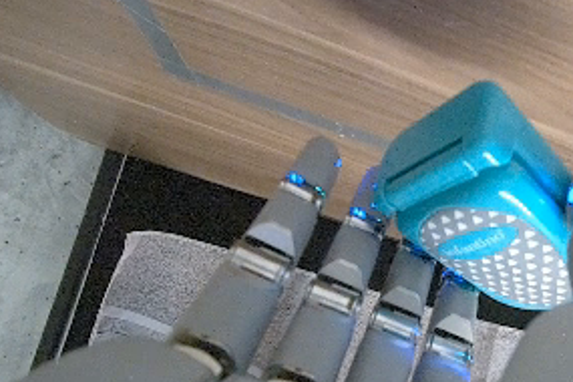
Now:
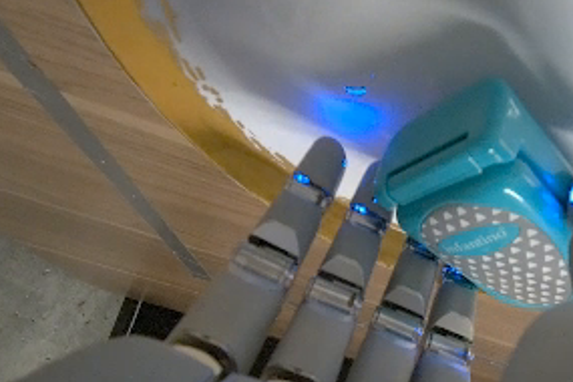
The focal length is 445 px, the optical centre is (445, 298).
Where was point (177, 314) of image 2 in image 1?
[170, 173]
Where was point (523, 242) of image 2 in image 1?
moved
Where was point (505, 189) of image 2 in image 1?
moved
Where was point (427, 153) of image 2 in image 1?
moved
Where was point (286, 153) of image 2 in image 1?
out of view
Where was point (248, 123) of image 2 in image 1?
out of view
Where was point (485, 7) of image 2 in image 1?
out of view
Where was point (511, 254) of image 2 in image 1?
moved
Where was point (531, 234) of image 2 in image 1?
moved
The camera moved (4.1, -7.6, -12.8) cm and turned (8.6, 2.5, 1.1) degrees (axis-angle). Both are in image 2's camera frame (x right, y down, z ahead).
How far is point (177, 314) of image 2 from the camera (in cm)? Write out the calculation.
In image 1: (170, 173)
Lens distortion: small, but non-square pixels can throw off triangulation
Depth ~ 67.9 cm
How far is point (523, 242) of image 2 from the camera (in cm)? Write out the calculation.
In image 1: it moved, so can't triangulate
Depth ~ 12.5 cm
